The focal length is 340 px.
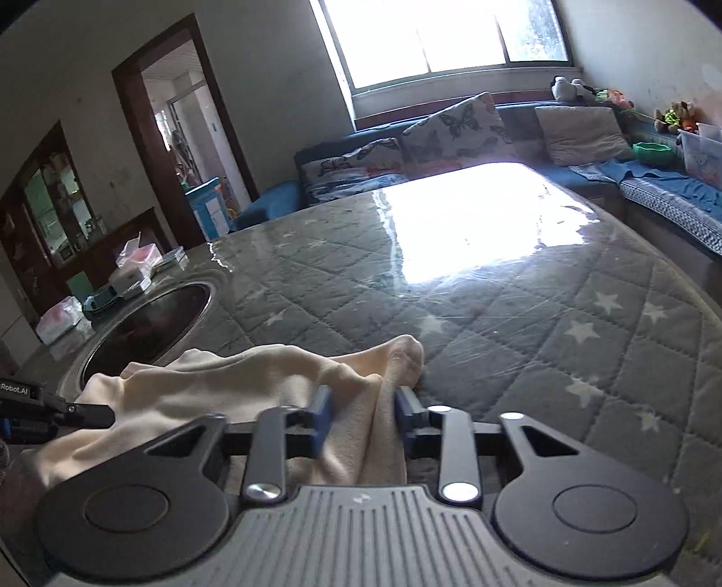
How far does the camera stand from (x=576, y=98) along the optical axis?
1518 millimetres

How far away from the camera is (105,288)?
577 millimetres

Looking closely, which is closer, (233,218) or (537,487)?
(537,487)

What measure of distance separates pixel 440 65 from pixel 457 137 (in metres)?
1.192

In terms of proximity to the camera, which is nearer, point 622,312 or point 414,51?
point 622,312

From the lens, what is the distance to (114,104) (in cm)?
169.2

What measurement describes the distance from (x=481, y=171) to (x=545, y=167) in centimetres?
144.0

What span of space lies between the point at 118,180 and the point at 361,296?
2.931m

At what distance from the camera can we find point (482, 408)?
151mm

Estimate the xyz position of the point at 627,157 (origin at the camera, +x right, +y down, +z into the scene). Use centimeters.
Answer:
(153.0, -90.6, 130.6)

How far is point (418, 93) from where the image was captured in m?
2.217

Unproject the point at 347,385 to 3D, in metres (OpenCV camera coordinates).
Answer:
(-0.007, 0.033, 0.153)

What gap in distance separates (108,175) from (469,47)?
323.3 centimetres

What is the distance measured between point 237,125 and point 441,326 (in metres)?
2.306

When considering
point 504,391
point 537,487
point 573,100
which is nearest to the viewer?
point 537,487

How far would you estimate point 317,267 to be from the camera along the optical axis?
0.361 m

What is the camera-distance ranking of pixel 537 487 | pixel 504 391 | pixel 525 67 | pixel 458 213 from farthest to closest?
pixel 525 67 → pixel 458 213 → pixel 504 391 → pixel 537 487

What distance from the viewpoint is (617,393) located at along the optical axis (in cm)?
12.6

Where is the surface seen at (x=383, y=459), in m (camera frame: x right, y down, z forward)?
(0.009, 0.058, 0.124)

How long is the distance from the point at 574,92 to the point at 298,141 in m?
1.900

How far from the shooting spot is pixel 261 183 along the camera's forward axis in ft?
6.959

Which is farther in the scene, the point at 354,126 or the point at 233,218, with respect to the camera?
the point at 233,218

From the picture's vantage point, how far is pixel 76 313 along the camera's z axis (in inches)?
22.35
